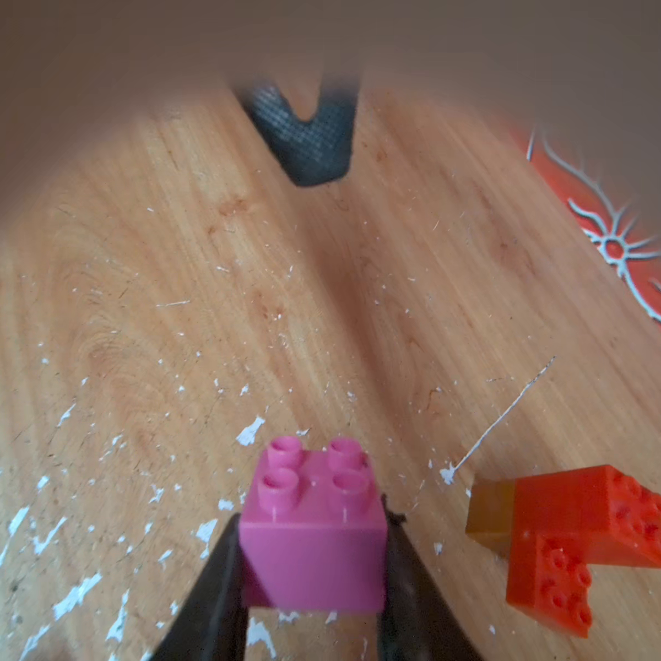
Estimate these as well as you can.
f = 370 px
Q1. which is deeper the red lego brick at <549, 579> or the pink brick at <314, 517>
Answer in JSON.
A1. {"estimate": "red lego brick"}

